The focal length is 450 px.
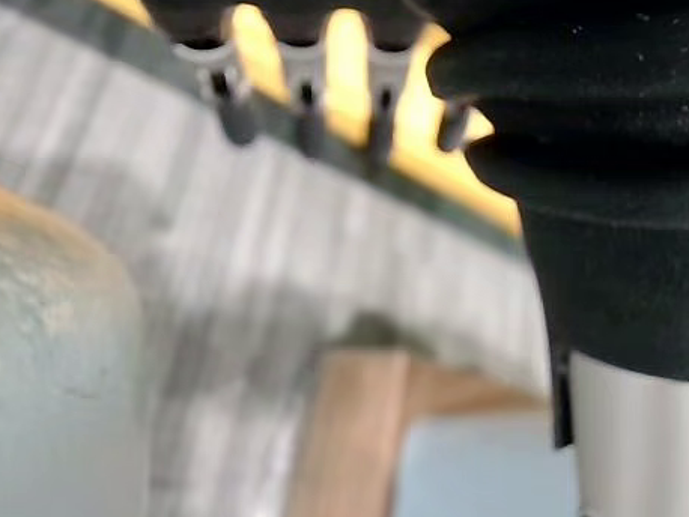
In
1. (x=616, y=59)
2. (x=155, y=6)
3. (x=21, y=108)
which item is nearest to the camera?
(x=616, y=59)

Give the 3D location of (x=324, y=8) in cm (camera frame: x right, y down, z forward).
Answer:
(-0.4, -4.9, 8.8)

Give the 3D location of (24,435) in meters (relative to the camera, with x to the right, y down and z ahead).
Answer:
(-0.069, 0.038, 0.097)

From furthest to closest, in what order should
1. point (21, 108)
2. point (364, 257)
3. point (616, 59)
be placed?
point (364, 257), point (21, 108), point (616, 59)

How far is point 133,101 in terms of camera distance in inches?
21.07

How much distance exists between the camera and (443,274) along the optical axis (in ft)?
2.55

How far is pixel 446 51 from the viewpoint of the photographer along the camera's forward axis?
0.06 meters

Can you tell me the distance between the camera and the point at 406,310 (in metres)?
0.72

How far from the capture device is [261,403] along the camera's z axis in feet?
1.86

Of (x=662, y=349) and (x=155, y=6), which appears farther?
(x=155, y=6)

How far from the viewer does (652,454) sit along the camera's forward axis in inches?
2.52

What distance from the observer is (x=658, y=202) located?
48 millimetres

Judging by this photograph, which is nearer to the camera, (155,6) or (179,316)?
(155,6)

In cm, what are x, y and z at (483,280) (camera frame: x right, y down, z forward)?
(25.0, 3.9, 82.8)

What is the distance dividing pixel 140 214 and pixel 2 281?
45.7 centimetres

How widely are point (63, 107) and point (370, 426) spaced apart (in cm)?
48.9

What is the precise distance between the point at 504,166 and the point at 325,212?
608mm

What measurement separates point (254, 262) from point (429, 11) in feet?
1.79

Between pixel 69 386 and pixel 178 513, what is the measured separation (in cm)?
46.8

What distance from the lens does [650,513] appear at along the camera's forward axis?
67mm

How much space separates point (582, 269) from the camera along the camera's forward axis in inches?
2.34

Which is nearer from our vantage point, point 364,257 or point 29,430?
point 29,430

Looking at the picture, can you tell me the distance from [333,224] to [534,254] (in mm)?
606
